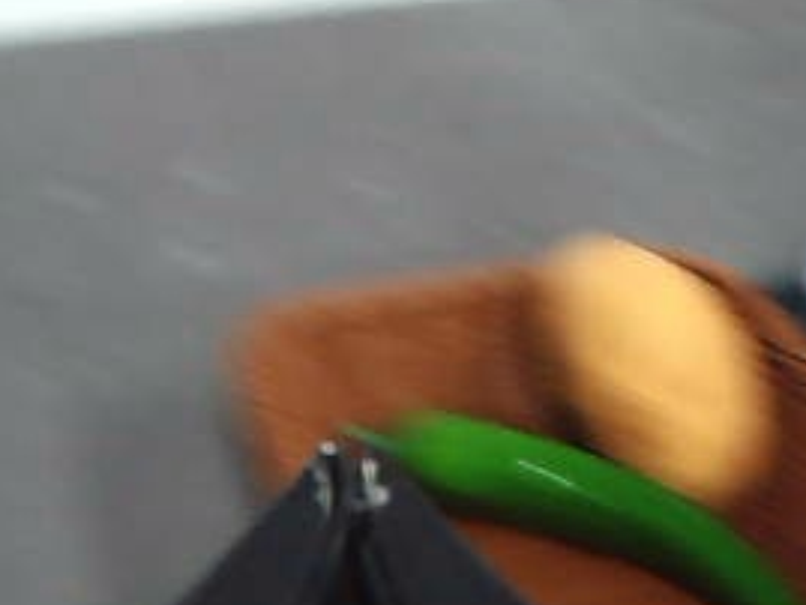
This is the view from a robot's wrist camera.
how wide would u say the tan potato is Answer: 6.4 cm.
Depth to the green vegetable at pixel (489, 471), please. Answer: 43.9 cm.
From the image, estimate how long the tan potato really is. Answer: 10.2 cm.
